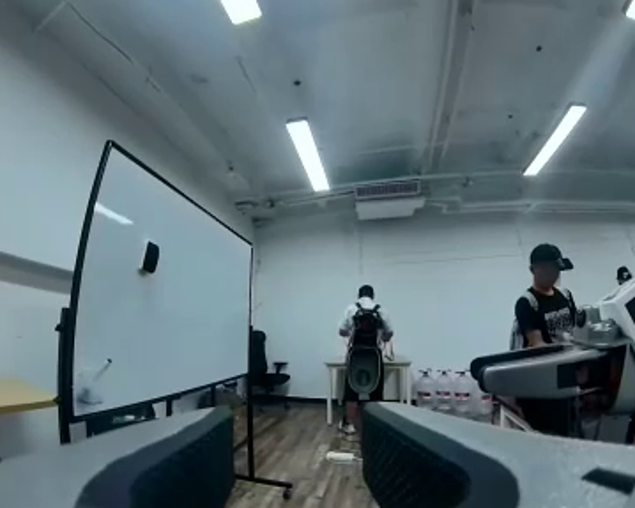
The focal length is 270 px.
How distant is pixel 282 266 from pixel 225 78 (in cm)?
296.1

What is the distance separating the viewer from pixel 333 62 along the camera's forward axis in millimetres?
2235

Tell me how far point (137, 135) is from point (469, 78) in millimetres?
3362

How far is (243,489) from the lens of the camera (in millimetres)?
1416

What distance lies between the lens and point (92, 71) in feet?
5.315

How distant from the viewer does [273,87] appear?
8.071 feet

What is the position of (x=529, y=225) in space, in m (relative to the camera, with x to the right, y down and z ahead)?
(3.565, -0.528, 3.905)

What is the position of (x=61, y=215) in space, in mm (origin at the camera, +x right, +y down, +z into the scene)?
(-1841, -322, 1464)

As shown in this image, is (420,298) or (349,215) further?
(349,215)

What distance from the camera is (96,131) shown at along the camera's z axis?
1755mm

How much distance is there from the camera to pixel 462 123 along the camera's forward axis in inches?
116.56

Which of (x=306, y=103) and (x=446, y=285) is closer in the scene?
(x=306, y=103)

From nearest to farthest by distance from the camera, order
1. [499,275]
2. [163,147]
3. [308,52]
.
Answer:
[308,52], [163,147], [499,275]

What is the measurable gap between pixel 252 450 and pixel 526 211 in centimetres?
476.4

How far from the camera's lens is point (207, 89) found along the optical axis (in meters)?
2.336

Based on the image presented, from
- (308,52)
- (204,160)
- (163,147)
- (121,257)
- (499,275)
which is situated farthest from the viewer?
(499,275)

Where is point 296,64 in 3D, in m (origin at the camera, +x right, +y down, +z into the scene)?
(-0.175, -1.759, 2.224)

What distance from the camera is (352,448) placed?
2171 millimetres

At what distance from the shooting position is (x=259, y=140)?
10.478 feet

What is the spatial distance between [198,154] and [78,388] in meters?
3.003

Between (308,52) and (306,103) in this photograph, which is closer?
(308,52)

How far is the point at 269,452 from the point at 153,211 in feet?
7.460

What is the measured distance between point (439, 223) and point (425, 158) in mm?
1216
